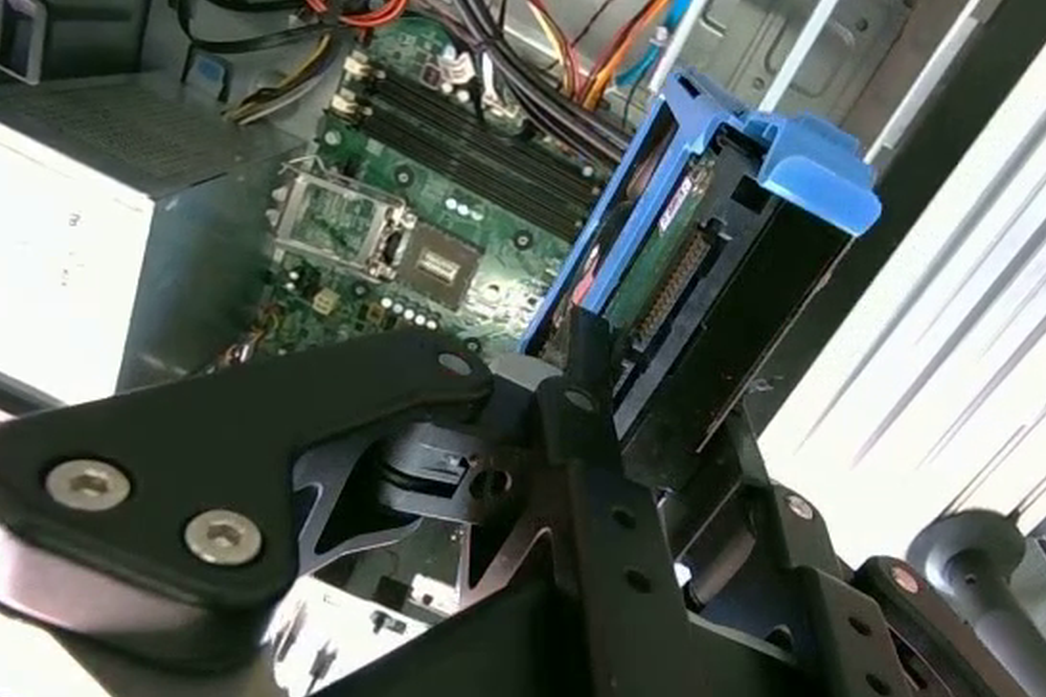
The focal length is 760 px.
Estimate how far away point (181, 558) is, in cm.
6.5
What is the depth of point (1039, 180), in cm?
41.3
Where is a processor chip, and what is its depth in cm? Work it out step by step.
Position in the image: (439, 267)
Edges: (404, 249), (471, 282)
Apparent span = √((471 − 404)² + (282 − 249)²) = 75 px
Physical span ≈ 4.3 cm
Distance from the camera = focal length × physical span ÷ apparent span = 760 × 4.3 ÷ 75 = 43.6 cm
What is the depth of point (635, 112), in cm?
35.2
